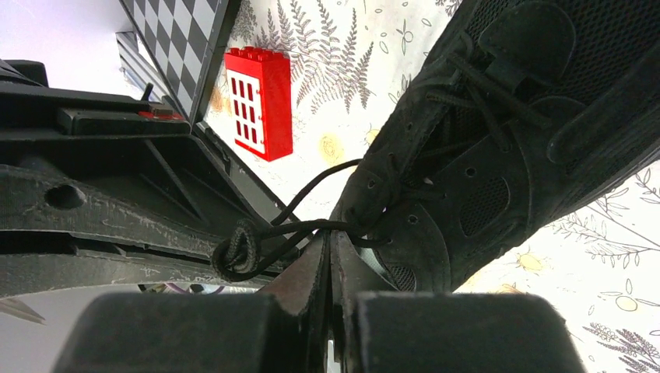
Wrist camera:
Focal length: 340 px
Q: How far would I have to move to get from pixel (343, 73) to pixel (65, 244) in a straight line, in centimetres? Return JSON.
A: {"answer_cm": 21.7}
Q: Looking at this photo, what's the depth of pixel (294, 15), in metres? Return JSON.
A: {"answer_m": 0.284}
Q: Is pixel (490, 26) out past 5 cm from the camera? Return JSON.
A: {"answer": true}
